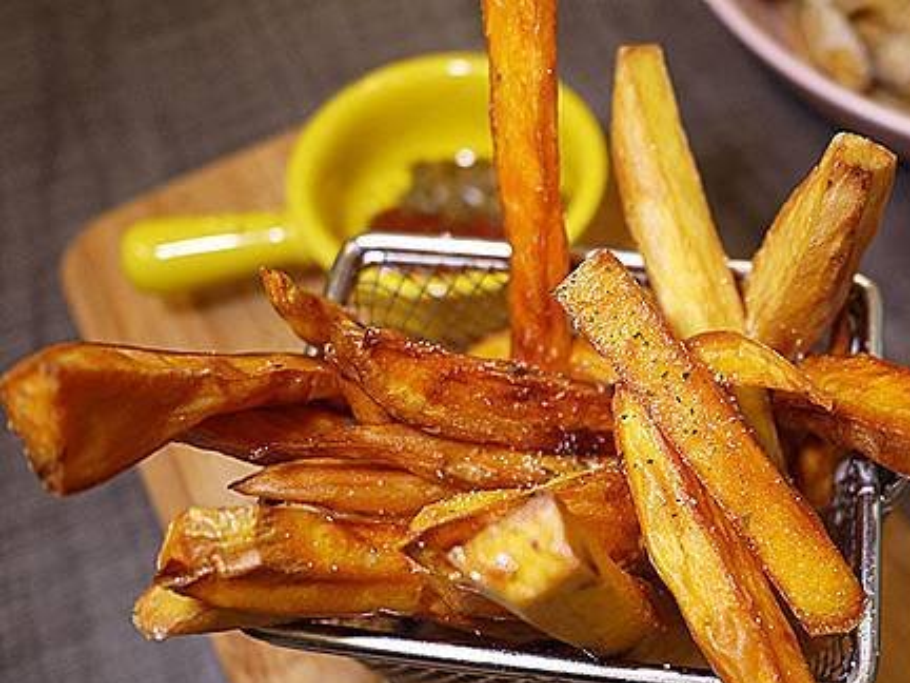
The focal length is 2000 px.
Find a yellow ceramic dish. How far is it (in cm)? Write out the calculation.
Location: (359, 176)
Opposite edges: (123, 264), (578, 95)
Apparent size = √((578 − 123)² + (264 − 95)²) = 485 px
Actual size ≈ 11.4 cm
Depth = focal length × actual size ÷ apparent size = 2000 × 11.4 ÷ 485 = 47.0 cm
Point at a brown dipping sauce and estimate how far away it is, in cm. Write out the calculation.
Location: (447, 201)
Opposite edges: (373, 216), (496, 192)
Apparent size = √((496 − 373)² + (216 − 192)²) = 125 px
Actual size ≈ 3.0 cm
Depth = focal length × actual size ÷ apparent size = 2000 × 3.0 ÷ 125 = 48.0 cm
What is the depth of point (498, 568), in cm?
30.7
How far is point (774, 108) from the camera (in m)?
0.53
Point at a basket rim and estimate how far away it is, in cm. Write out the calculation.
Location: (595, 669)
Opposite edges: (329, 296), (879, 599)
Apparent size = √((879 − 329)² + (599 − 296)²) = 628 px
Actual size ≈ 11.3 cm
Depth = focal length × actual size ÷ apparent size = 2000 × 11.3 ÷ 628 = 36.0 cm
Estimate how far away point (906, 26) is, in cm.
51.0
